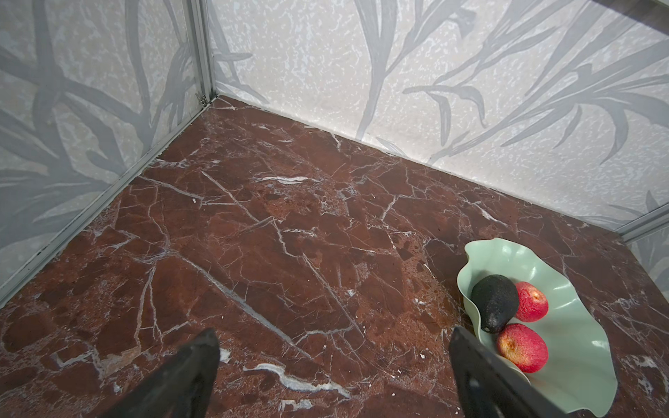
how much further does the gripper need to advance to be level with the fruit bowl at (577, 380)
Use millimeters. 121mm
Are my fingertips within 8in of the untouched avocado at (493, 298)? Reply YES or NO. NO
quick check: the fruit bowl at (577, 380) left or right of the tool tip right
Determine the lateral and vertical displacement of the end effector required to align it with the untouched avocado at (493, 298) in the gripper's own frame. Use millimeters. 242mm right, 181mm down
